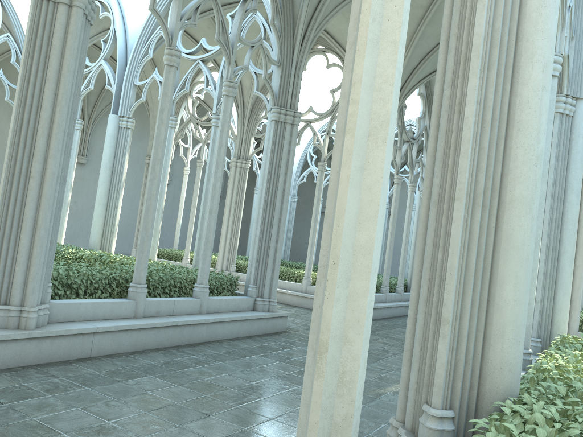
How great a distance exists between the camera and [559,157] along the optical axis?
266 inches

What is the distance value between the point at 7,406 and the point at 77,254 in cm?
679

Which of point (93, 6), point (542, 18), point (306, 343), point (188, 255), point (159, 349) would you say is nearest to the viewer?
point (542, 18)

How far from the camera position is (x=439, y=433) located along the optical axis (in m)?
2.66

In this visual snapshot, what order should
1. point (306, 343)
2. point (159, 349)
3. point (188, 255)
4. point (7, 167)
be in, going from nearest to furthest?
point (7, 167) < point (159, 349) < point (306, 343) < point (188, 255)

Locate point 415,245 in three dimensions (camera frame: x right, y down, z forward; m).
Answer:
(4.21, 0.92, 17.16)

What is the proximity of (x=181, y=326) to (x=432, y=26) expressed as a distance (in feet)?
30.7

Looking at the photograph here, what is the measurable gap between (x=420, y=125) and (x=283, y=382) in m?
12.1

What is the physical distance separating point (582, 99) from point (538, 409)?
227 inches

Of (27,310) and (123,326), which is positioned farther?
(123,326)

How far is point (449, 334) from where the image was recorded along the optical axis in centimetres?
272

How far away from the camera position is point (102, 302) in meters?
6.26

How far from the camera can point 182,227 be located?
25.2 metres

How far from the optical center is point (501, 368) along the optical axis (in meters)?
2.76

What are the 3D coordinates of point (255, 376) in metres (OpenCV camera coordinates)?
(-0.42, 1.86, 5.94)

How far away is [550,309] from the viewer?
21.9 ft

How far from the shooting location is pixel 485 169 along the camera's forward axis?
9.21 ft

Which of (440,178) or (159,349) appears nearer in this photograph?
(440,178)

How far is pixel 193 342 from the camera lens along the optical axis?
23.9ft

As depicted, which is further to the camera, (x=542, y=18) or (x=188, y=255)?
(x=188, y=255)

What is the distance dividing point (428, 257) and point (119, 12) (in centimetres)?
1190

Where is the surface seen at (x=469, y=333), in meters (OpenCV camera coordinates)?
(0.98, 0.63, 2.77)

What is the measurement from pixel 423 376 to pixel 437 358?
8.2 inches
